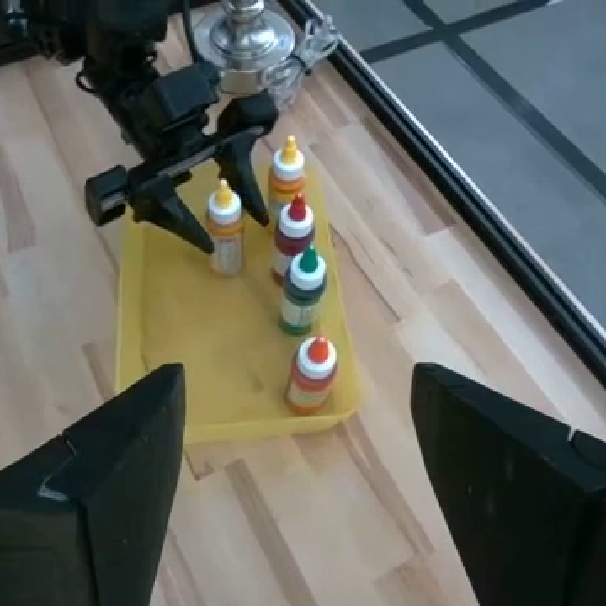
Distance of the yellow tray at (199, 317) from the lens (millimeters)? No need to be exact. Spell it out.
Five hundred fifteen millimetres
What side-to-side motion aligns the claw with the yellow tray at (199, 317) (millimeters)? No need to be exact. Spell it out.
Sixty-six millimetres left
